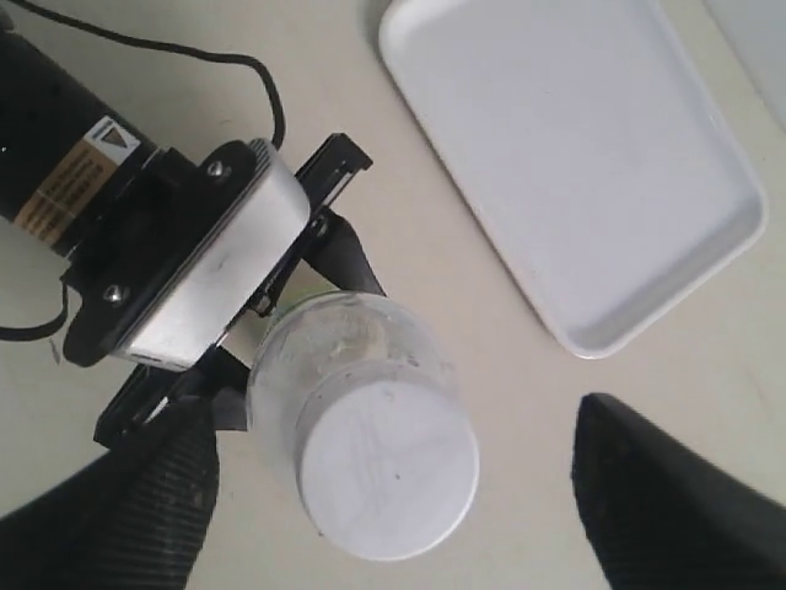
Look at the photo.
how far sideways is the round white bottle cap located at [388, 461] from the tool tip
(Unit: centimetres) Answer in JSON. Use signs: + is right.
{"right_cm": -0.2}

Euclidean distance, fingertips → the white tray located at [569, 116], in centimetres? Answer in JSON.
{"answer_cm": 34.3}

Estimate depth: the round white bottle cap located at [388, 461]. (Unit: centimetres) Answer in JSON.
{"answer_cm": 13.6}

